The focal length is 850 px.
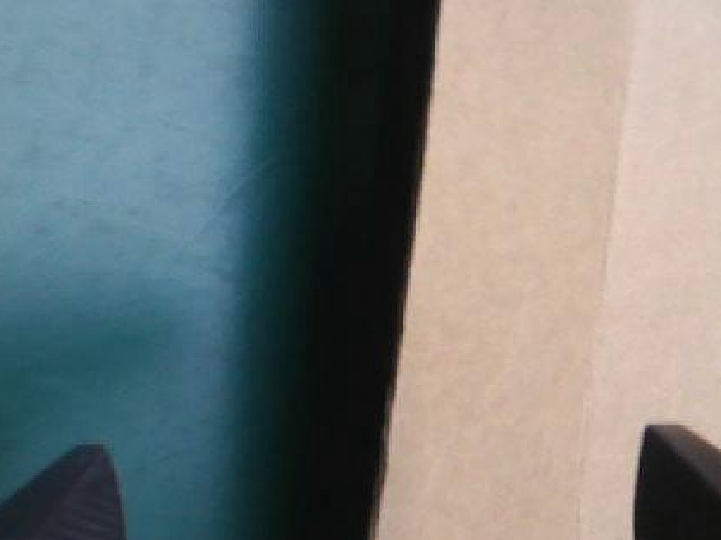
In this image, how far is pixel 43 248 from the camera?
0.500 feet

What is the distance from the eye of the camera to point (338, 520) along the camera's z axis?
0.20m

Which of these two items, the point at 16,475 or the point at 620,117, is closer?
the point at 16,475

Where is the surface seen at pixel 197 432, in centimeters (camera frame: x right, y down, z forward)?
(-3.3, 3.3, 17.3)

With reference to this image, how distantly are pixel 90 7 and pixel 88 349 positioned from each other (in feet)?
0.20

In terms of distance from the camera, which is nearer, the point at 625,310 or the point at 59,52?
the point at 59,52

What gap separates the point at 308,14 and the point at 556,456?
13.3 cm

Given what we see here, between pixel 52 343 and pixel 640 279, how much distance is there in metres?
0.17

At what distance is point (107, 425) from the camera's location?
0.531ft

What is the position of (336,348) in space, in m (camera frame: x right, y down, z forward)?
(-0.005, 0.018, 0.191)

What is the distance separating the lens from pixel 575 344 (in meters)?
0.23

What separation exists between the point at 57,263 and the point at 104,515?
58 mm

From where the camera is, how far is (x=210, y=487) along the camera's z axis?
0.579 feet

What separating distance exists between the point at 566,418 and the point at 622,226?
58 millimetres

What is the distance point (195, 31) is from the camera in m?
0.17

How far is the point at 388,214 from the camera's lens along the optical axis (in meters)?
0.20

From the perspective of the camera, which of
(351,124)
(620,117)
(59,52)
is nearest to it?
(59,52)

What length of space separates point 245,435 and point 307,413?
0.051 feet

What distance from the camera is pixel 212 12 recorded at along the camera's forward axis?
167 mm

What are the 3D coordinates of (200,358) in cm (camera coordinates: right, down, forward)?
(-3.2, 1.8, 17.2)

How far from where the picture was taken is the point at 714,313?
278 mm

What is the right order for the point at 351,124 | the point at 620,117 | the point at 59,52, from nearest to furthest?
the point at 59,52 → the point at 351,124 → the point at 620,117

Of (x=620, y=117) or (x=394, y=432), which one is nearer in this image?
(x=394, y=432)
